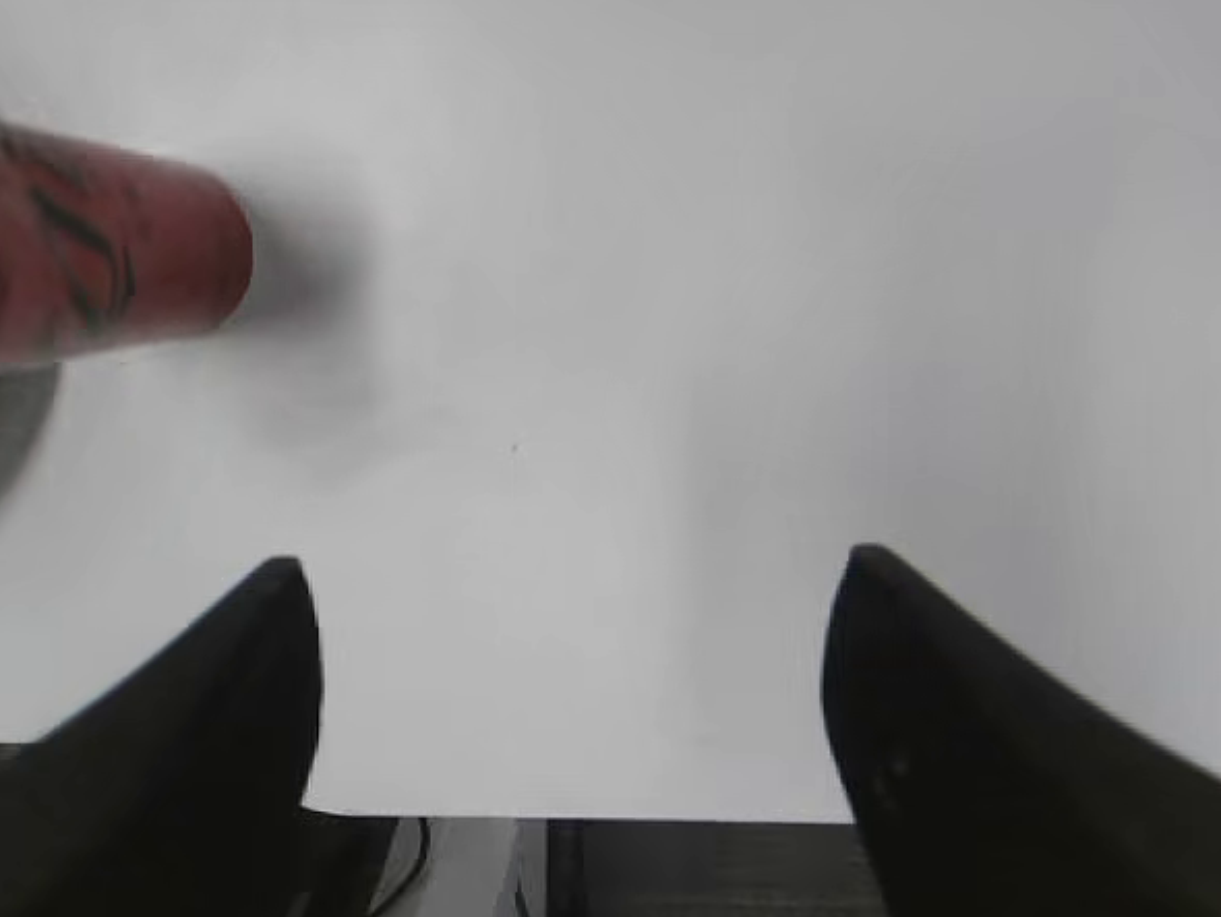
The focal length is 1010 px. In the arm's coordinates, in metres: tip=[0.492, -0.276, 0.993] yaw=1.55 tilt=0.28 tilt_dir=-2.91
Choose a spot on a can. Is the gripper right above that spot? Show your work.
Can: at (67, 245)
Where the gripper would land: (609, 401)
Offset right in the picture: about -0.116 m
Offset up in the picture: about 0.048 m
Picture right, in the arm's axes = (cos(yaw), sin(yaw)) = (cos(1.55), sin(1.55)) = (0.021, 1.000)
Picture up, in the arm's axes = (-sin(yaw), cos(yaw)) = (-1.000, 0.021)
Move = offset right * picture right + offset up * picture up = -0.116 * (0.021, 1.000) + 0.048 * (-1.000, 0.021) = (-0.050, -0.115) m
Target = tip + move = (0.492, -0.276) + (-0.050, -0.115) = (0.442, -0.391) m
Length of the move = sqrt((-0.050)^2 + (-0.115)^2) = 0.125 m
Lined up (within 0.02 m)? 0.125 >= 0.02, so no
